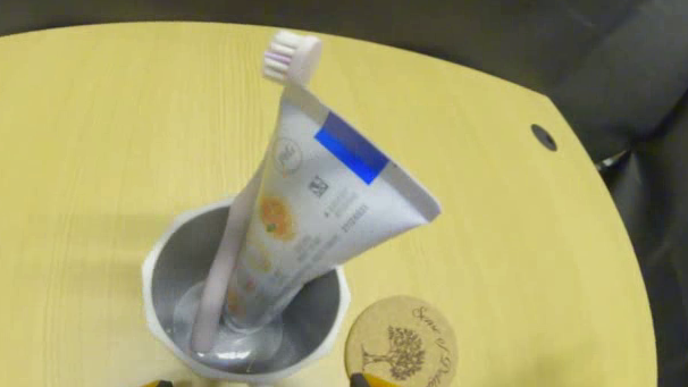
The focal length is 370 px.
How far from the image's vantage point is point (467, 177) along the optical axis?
44.2cm

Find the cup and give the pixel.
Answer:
(174,269)

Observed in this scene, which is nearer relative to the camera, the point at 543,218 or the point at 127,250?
the point at 127,250

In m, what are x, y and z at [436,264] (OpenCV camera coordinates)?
(0.094, 0.077, 0.346)

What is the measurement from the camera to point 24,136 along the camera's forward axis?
0.266 meters

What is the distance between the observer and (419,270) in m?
0.335

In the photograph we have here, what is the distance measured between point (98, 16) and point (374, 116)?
428 millimetres

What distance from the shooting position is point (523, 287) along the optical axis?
0.376 meters

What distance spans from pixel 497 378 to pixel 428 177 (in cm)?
25.8

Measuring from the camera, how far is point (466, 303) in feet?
1.091

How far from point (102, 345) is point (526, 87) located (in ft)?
2.655

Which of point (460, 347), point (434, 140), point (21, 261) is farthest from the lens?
point (434, 140)

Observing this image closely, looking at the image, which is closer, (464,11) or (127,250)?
(127,250)

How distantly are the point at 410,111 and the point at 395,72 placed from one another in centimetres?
9.7

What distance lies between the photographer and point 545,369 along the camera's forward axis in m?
0.324

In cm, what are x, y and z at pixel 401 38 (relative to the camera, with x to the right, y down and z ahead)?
(10.2, -27.7, 52.4)

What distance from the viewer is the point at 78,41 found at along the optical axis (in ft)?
1.207

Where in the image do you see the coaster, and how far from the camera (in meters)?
[402,345], 0.280 meters

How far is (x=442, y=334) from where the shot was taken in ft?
0.988
